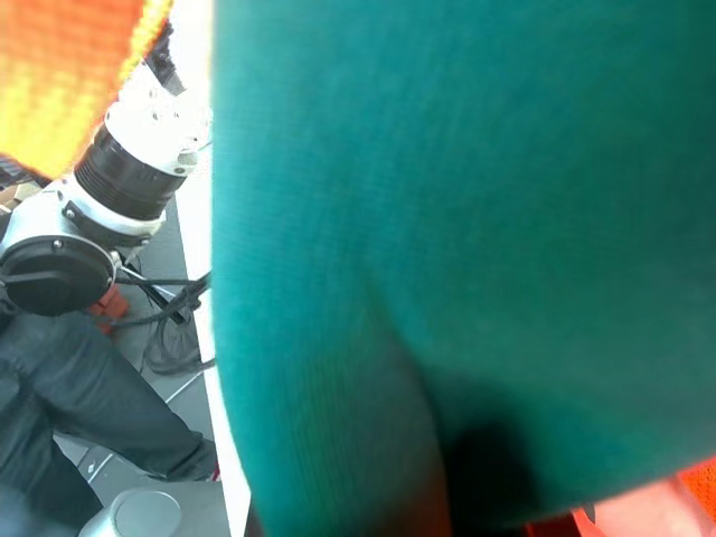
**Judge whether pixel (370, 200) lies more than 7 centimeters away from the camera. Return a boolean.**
False

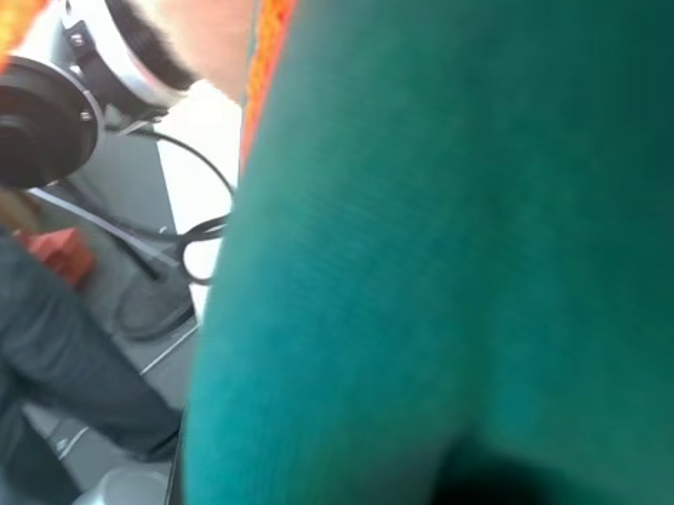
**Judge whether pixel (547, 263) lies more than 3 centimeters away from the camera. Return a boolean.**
True

